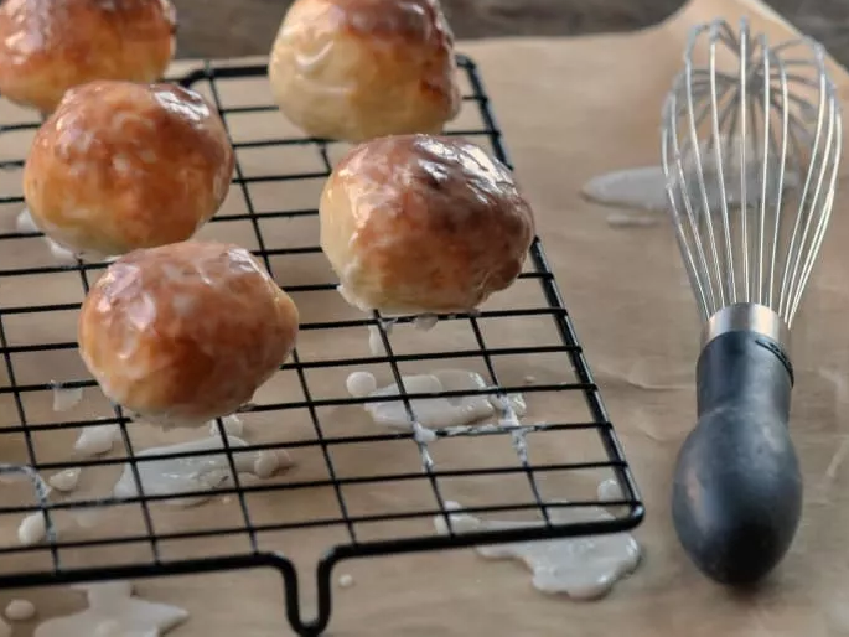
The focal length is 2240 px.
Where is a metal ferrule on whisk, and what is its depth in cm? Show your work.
Pixel: (747, 322)
Endpoints: (704, 324), (788, 327)
Span in pixels = √((788 - 704)² + (327 - 324)²) = 84 px
Real span ≈ 2.6 cm
Distance = focal length · real span / span in pixels = 2240 · 2.6 / 84 = 69.3 cm
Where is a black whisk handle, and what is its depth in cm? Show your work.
Pixel: (738, 461)
Endpoints: (733, 583), (745, 330)
Span in pixels = √((745 - 733)² + (583 - 330)²) = 253 px
Real span ≈ 7.3 cm
Distance = focal length · real span / span in pixels = 2240 · 7.3 / 253 = 64.6 cm
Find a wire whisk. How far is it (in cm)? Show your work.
Pixel: (746, 278)
Endpoints: (736, 580), (746, 25)
Span in pixels = √((746 - 736)² + (580 - 25)²) = 555 px
Real span ≈ 19.1 cm
Distance = focal length · real span / span in pixels = 2240 · 19.1 / 555 = 77.1 cm
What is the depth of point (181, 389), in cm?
66.0
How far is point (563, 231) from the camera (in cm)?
83.0
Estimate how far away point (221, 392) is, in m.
0.668
